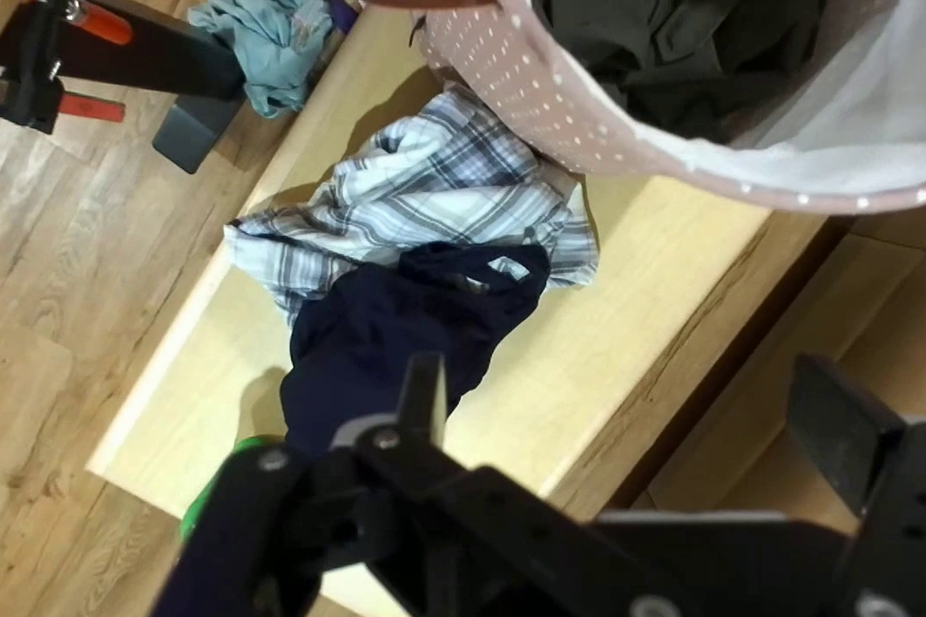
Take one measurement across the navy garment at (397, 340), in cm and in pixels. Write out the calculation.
True size ≈ 27.9 cm
Opposite edges: (283, 379), (540, 293)
Apparent size = √((540 − 283)² + (379 − 293)²) = 271 px
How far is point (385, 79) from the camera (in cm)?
68.2
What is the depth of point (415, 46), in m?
0.674
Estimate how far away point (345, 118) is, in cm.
69.0
